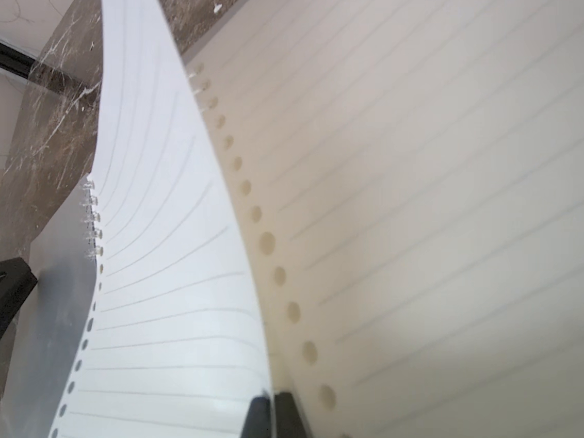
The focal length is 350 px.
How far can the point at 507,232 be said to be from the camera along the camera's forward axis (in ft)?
0.253

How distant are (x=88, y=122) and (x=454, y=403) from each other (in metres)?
0.332

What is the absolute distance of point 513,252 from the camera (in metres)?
0.076

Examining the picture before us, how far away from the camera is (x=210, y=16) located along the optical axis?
19.1cm

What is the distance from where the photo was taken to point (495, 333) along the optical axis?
0.075 metres

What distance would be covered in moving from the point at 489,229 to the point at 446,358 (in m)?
0.029

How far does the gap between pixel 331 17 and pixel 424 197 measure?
73mm

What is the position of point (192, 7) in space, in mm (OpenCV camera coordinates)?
(-63, -122, 210)

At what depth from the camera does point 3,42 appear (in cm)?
59.2

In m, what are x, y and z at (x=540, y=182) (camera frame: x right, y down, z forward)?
(0.052, -0.007, 0.075)

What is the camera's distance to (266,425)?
0.262 ft

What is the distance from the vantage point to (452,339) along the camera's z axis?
8.1 cm

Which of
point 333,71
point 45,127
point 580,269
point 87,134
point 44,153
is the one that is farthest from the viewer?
point 45,127

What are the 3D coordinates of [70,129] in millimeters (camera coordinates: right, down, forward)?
(-221, -83, 331)

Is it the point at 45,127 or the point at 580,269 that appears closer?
the point at 580,269

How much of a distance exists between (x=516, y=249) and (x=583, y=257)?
0.011m

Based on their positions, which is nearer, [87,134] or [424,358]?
[424,358]

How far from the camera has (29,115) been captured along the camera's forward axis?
0.505 metres

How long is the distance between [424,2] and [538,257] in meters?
0.071

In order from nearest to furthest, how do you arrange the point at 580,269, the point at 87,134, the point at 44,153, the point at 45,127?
the point at 580,269, the point at 87,134, the point at 44,153, the point at 45,127

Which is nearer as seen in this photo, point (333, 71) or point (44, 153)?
point (333, 71)

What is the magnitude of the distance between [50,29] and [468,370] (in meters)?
0.748

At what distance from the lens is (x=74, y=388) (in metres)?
0.192
